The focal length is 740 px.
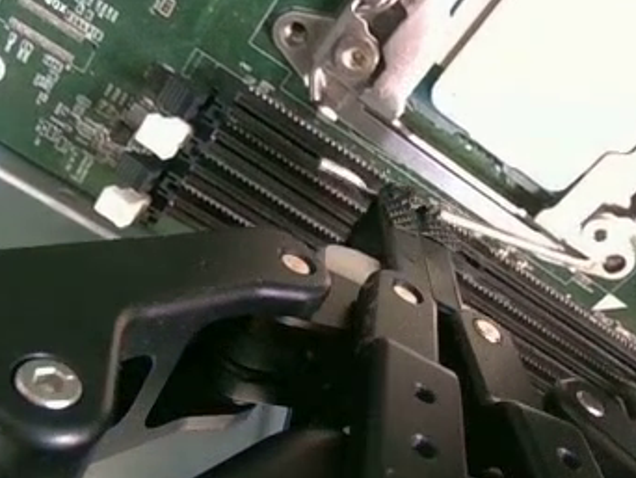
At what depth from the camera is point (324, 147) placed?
6.64 inches

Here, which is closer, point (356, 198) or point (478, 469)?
point (478, 469)

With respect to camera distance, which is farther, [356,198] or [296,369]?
[356,198]

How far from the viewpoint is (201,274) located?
0.098 meters

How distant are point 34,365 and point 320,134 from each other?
107 millimetres

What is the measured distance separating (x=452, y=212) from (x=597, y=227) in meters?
0.034

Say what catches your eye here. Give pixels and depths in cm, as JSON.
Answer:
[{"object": "thin metal lever rod", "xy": [490, 229], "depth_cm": 17.7}, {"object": "cpu cover", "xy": [378, 26], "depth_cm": 15.1}]

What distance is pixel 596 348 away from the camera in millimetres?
190

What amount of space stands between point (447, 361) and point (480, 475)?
0.081 ft

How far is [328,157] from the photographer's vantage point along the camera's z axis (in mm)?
169

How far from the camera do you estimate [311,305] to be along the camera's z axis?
0.109 metres

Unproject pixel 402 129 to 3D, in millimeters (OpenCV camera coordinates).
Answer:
(18, -24, 161)

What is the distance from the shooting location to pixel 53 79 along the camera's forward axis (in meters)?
0.168

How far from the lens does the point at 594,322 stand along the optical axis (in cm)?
18.8

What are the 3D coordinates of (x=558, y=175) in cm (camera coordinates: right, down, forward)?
(5.3, -1.4, 16.0)

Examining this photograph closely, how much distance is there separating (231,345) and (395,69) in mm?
72

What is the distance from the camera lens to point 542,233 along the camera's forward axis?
0.175m
